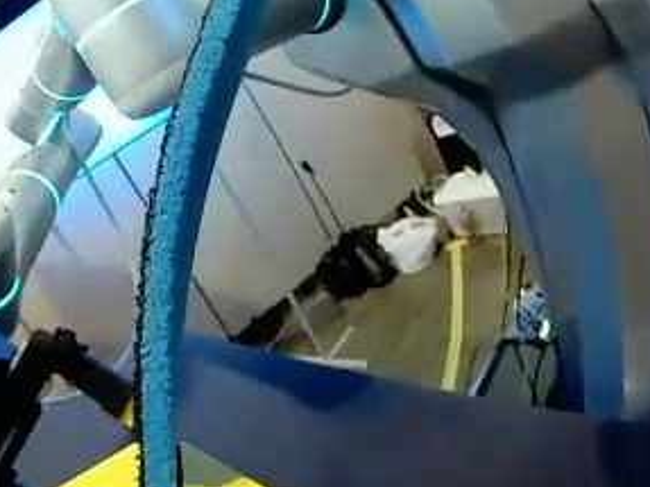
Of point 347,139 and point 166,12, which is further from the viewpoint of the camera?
point 347,139

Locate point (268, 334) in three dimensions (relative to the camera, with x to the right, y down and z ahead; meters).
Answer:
(-0.297, 0.486, 2.542)

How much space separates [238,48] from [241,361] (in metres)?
0.714

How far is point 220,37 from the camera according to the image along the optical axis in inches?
2.71

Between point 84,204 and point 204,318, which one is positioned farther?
point 204,318

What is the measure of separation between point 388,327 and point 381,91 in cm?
160.9

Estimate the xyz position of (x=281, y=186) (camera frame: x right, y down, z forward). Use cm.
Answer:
(-22.7, -30.3, 257.2)

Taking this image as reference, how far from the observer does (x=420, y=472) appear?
39.9 centimetres

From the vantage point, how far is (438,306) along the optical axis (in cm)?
207.2

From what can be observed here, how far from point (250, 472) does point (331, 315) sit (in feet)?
6.382

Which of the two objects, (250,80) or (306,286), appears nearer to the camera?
(250,80)

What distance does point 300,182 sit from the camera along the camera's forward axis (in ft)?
8.628

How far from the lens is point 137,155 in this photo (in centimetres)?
206.4

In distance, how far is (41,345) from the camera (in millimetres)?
247

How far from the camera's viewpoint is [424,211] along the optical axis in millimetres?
2794

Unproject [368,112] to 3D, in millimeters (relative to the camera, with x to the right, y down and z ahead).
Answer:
(292, -783, 2850)

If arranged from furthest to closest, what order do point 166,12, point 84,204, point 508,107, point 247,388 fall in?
point 84,204 > point 247,388 > point 508,107 > point 166,12

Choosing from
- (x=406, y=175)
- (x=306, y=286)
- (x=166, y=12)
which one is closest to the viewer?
(x=166, y=12)

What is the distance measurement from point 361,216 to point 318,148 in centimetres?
47.7

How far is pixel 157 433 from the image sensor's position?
76 mm

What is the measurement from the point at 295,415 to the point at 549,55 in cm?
48.8

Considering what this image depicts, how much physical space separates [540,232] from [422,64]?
0.324 metres

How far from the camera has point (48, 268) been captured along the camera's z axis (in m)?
1.882
